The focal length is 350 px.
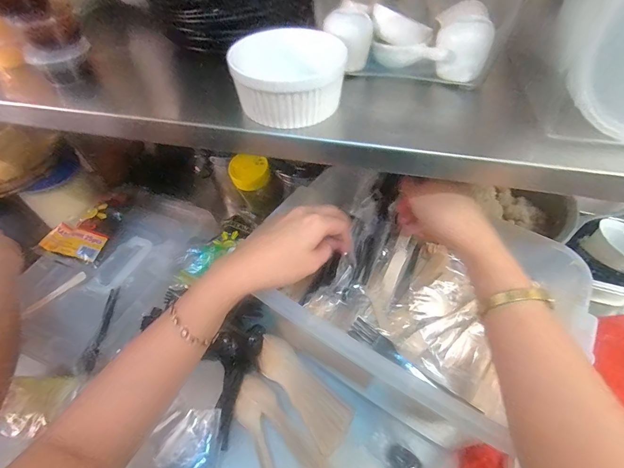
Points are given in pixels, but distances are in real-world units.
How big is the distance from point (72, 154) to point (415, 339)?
1.941 ft

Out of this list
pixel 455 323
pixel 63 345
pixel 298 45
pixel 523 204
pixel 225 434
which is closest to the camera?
pixel 298 45

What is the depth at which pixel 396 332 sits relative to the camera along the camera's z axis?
0.39 metres

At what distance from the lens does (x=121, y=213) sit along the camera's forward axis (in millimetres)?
637

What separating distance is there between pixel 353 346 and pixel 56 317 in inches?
17.58

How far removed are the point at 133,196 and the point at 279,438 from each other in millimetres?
492

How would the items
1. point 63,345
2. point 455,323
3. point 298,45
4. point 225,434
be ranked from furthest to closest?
1. point 63,345
2. point 225,434
3. point 455,323
4. point 298,45

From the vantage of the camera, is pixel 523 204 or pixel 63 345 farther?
pixel 523 204

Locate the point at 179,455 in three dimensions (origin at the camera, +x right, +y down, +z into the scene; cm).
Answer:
(-15.8, 26.4, 41.4)

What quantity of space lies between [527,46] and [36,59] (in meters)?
0.46

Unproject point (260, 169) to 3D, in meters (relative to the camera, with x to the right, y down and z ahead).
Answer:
(-0.084, -0.106, 0.566)

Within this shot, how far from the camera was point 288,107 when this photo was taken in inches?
10.79

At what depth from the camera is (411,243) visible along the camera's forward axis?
0.46 metres

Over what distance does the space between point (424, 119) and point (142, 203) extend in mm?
533

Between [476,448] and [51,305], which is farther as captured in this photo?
[51,305]

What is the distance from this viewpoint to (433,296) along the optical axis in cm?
39.6

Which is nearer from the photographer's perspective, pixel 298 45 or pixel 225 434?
pixel 298 45

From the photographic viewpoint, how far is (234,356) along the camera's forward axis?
1.574 feet

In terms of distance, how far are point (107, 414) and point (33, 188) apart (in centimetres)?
44.6

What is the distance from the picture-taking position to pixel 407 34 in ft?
1.06

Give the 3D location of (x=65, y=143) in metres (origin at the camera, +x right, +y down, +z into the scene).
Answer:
(-0.389, -0.143, 0.550)

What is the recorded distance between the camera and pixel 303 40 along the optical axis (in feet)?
0.98

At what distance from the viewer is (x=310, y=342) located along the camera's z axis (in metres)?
0.51
